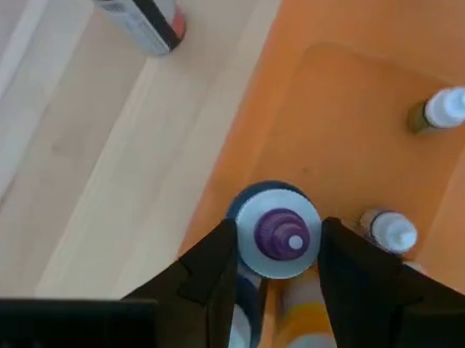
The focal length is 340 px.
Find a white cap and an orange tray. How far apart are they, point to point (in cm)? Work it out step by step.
White cap: pixel (451, 106), depth ≈ 16.1 cm
Orange tray: pixel (373, 44), depth ≈ 20.3 cm
Offset across the image ≈ 5.1 cm
Depth offset = 20.3 − 16.1 = 4.2 cm
Straight-line distance = √(offset across the image² + depth offset²) = √(5.1² + 4.2²) = 6.6 cm
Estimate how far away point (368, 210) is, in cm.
19.9
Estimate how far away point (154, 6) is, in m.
0.173
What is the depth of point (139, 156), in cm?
21.9
